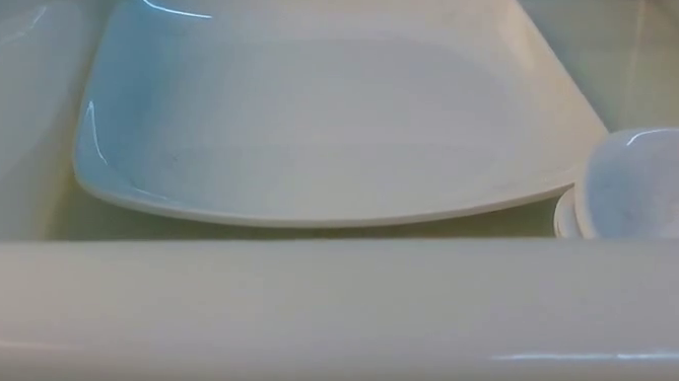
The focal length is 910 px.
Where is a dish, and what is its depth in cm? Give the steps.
Pixel: (352, 107)
Endpoints: (80, 117), (581, 94)
Apparent size = sqrt((581 - 80)^2 + (117 - 94)^2) = 502 px
Physical size ≈ 24.1 cm
Distance from the camera = focal length * physical size / apparent size = 910 * 24.1 / 502 = 43.7 cm
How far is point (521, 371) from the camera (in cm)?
12.0
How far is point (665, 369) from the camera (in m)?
0.119
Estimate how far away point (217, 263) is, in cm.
13.8
